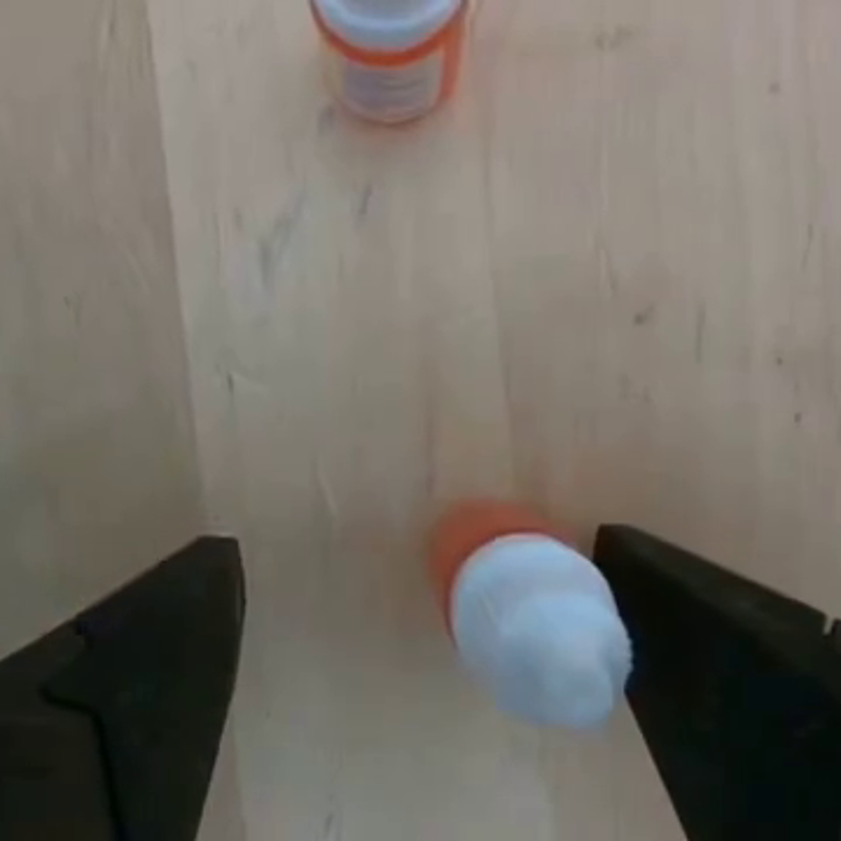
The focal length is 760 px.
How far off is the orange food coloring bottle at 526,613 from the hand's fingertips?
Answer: 1.5in
